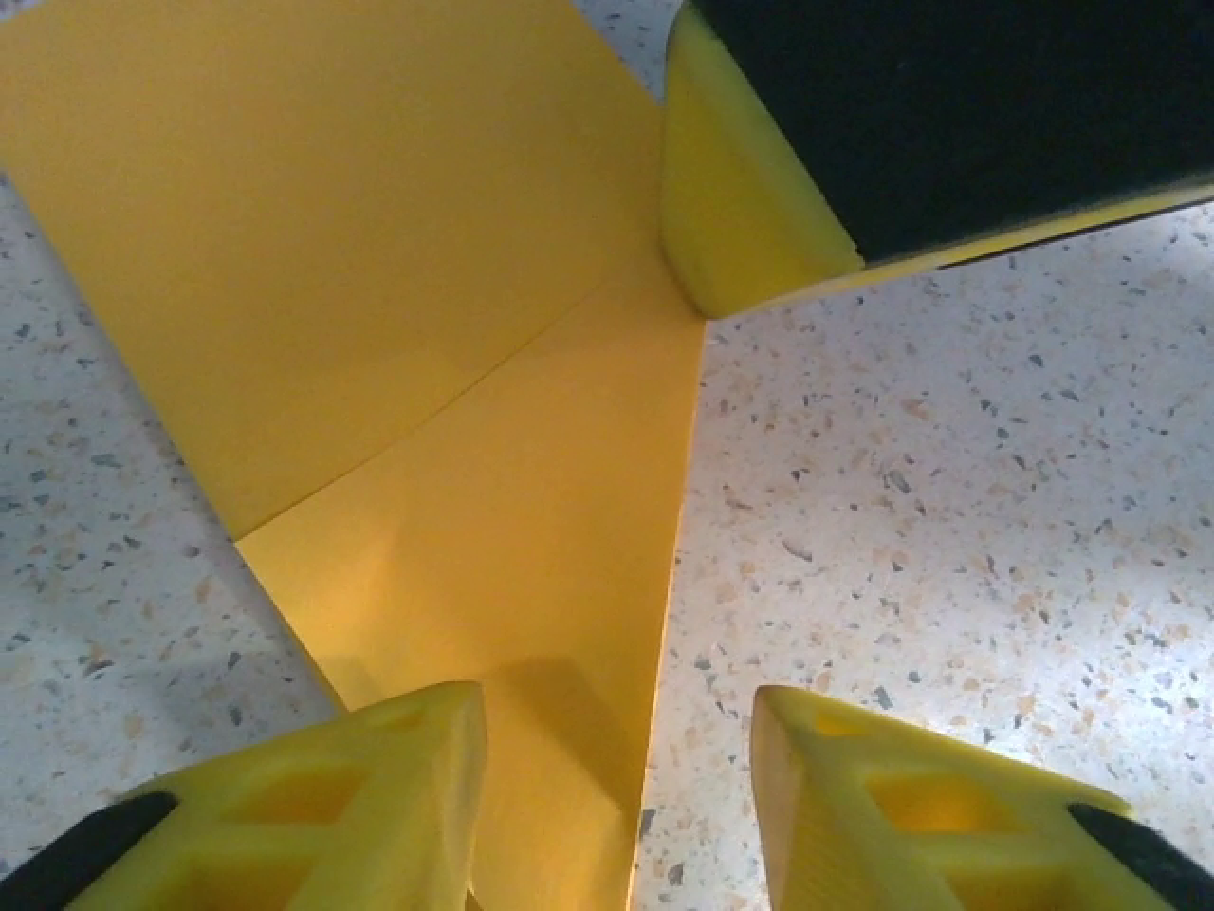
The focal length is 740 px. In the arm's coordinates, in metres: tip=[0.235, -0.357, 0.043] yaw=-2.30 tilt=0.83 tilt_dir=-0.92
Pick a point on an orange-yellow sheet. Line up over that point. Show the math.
Orange-yellow sheet: at (355, 228)
Where the gripper would land: (580, 722)
Error right in the picture ~ -0.045 m
Error up in the picture ~ 0.087 m
Picture right, in the arm's axes = (cos(yaw), sin(yaw)) = (cos(-2.30), sin(-2.30)) = (-0.666, -0.746)
Picture up, in the arm's axes = (-sin(yaw), cos(yaw)) = (0.746, -0.666)
Move = error right * picture right + error up * picture up = -0.045 * (-0.666, -0.746) + 0.087 * (0.746, -0.666) = (0.095, -0.024) m
Target = tip + move = (0.235, -0.357) + (0.095, -0.024) = (0.330, -0.381) m
Length of the move = sqrt(0.095**2 + (-0.024)**2) = 0.098 m
Lined up before the move (within 0.02 m)? 0.098 >= 0.02, so no
